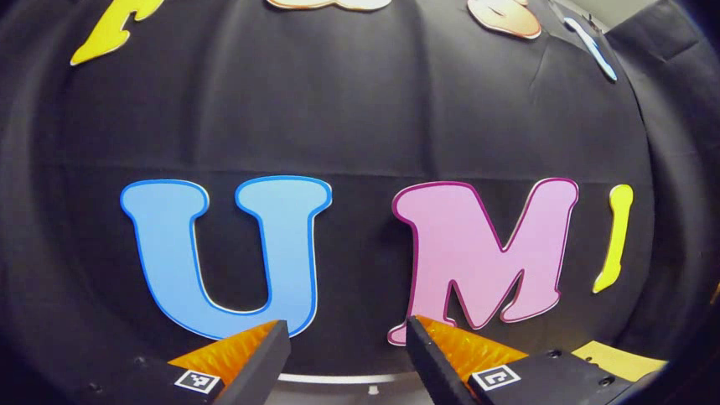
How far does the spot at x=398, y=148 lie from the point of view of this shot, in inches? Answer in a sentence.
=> The spot at x=398, y=148 has a depth from the camera of 14.1 inches.
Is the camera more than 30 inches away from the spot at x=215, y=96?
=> No
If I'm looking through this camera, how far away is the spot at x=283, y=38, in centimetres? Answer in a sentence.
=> The camera is separated from the spot at x=283, y=38 by 33.2 centimetres.
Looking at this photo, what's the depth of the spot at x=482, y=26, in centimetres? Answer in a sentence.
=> The range from the camera to the spot at x=482, y=26 is 37.3 centimetres.
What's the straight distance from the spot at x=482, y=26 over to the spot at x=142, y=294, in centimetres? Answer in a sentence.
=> The direct distance between the spot at x=482, y=26 and the spot at x=142, y=294 works out to 84.4 centimetres.
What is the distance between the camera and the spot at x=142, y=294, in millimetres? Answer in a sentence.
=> The camera is separated from the spot at x=142, y=294 by 323 millimetres.
